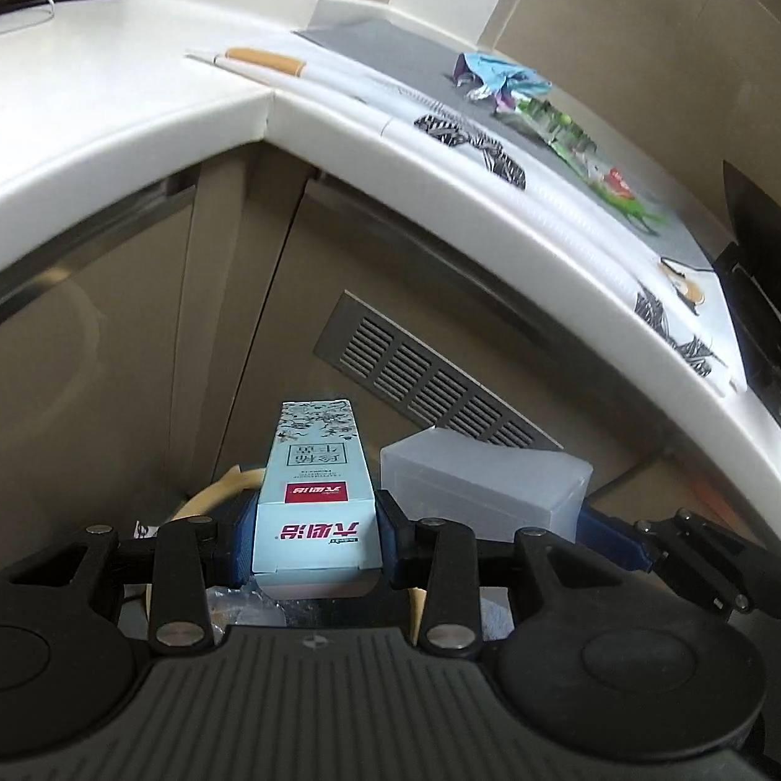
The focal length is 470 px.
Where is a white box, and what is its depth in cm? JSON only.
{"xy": [316, 544], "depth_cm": 12.3}
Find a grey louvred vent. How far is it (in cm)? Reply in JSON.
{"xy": [361, 343], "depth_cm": 39.7}
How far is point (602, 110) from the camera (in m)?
0.55
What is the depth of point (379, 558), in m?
0.12
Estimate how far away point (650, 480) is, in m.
0.34
